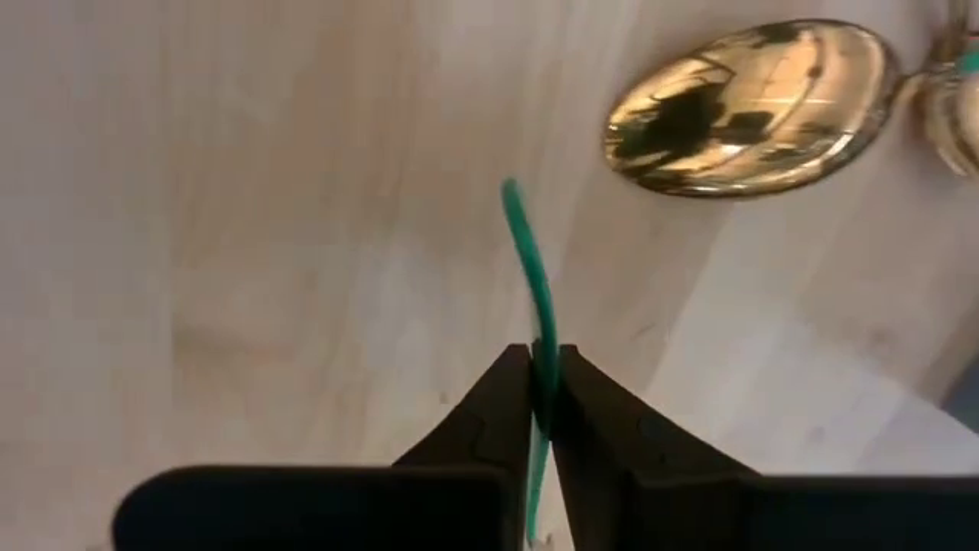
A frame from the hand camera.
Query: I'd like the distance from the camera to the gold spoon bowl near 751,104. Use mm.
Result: ~121 millimetres.
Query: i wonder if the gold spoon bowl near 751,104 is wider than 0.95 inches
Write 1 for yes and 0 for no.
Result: 1
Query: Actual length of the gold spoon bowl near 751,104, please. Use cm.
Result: ~7.9 centimetres.
